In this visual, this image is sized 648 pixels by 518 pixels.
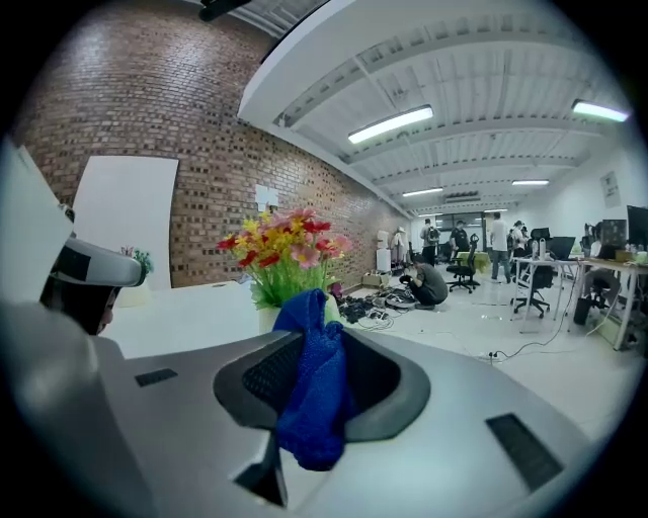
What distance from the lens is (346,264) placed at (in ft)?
9.578

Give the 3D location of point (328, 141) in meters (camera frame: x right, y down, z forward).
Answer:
(0.080, -2.120, 2.449)

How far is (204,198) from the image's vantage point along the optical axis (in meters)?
1.174

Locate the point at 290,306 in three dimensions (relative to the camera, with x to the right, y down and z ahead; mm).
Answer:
(-25, 38, 109)

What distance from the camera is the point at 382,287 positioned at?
3.081 meters

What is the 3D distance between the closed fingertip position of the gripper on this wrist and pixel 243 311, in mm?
344

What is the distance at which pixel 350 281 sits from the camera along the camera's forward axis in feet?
9.958

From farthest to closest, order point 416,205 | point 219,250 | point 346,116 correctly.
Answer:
point 416,205, point 346,116, point 219,250

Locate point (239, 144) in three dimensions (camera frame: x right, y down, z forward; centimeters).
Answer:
(-96.0, -126.1, 137.5)

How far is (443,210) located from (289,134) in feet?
17.318

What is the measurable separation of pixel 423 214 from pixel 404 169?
6.694 feet

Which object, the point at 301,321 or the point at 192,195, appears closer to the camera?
the point at 301,321

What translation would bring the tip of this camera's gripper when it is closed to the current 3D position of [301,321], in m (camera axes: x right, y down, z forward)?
(-0.009, -0.007, -0.006)

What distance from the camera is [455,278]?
293.4 cm

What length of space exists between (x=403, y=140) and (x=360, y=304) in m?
2.992

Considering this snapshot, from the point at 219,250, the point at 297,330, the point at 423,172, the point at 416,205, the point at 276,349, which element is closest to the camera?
the point at 276,349

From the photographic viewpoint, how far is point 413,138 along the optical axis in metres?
2.112

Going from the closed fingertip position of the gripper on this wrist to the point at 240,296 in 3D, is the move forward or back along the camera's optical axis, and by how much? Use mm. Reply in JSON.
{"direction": "forward", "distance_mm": 375}

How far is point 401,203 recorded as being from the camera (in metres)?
4.935

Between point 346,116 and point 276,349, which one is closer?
point 276,349

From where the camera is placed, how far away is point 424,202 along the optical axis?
182.49 inches

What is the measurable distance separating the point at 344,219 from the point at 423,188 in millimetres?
3561

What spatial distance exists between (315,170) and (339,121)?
891mm

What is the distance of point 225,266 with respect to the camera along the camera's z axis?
53.05 inches

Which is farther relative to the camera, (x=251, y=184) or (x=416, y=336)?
(x=251, y=184)

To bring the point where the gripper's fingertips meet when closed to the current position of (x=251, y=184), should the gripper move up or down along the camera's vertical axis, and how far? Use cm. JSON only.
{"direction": "up", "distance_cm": 84.8}

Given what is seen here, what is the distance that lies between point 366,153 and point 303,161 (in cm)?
151.8
